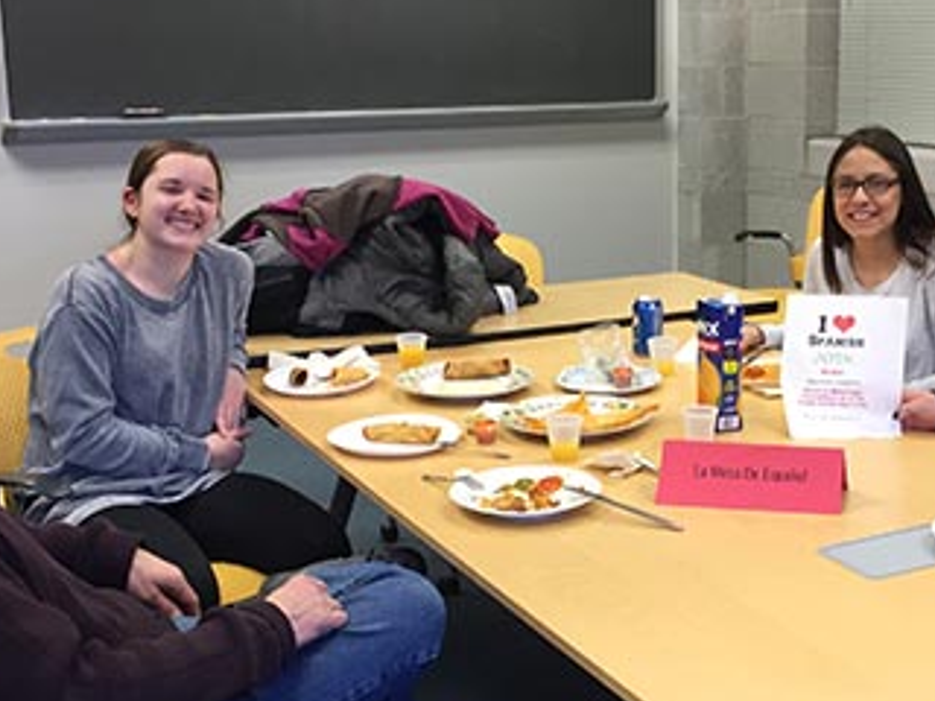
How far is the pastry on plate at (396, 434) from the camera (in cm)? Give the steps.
Endpoints: (361, 431), (441, 433)
Real size ≈ 13.2 cm
Apparent size = √((441 - 361)² + (433 - 431)²) = 80 px
Focal length ≈ 1460 px
Distance = focal length × real size / apparent size = 1460 × 13.2 / 80 = 240.9 cm
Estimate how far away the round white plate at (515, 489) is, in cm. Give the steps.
Endpoints: (446, 493), (602, 493)
Real size ≈ 22.8 cm
Apparent size = 602 - 446 = 156 px
Distance = focal length × real size / apparent size = 1460 × 22.8 / 156 = 213.4 cm
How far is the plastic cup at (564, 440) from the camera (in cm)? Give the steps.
Endpoints: (564, 409), (564, 464)
Real size ≈ 8.7 cm
Apparent size = 464 - 409 = 55 px
Distance = focal length × real size / apparent size = 1460 × 8.7 / 55 = 230.9 cm
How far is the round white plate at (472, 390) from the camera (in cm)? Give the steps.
Endpoints: (396, 380), (531, 384)
Real size ≈ 25.4 cm
Apparent size = √((531 - 396)² + (384 - 380)²) = 135 px
Distance = focal length × real size / apparent size = 1460 × 25.4 / 135 = 274.7 cm
